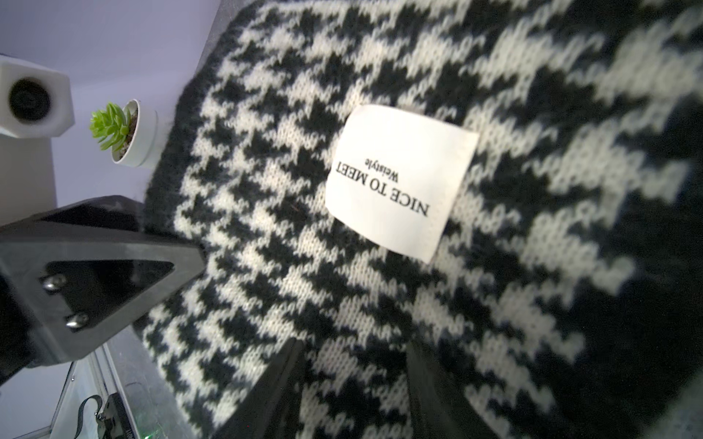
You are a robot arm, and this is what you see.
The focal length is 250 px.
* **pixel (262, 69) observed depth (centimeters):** 13.3
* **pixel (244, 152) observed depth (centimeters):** 13.0
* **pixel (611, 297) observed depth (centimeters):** 6.7
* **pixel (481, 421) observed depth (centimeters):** 5.8
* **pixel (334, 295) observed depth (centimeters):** 10.9
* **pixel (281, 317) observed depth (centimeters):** 11.4
